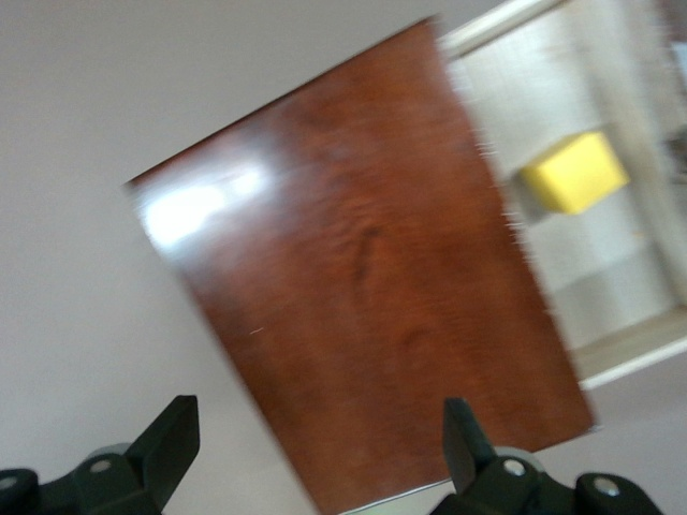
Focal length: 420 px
<question>How far ahead of the fingertips is the tray located at [602, 268], measured along the gripper's pointing direction in inches? Reply in plain English.</question>
<answer>9.2 inches forward.</answer>
<question>What lateral offset do the fingertips have to make up to be aligned with the tray located at [602, 268] in inches? Reply in plain English.</question>
<answer>Probably 10.0 inches to the right.</answer>
<question>In this picture, the block located at [574, 172] is left of the gripper or right? Reply in plain English.</question>
<answer>Right, I think.</answer>
<question>Work out whether, in its camera frame, the gripper shifts up or down to point straight at the tray located at [602, 268]. Reply in plain English.</question>
<answer>Camera frame says up.</answer>
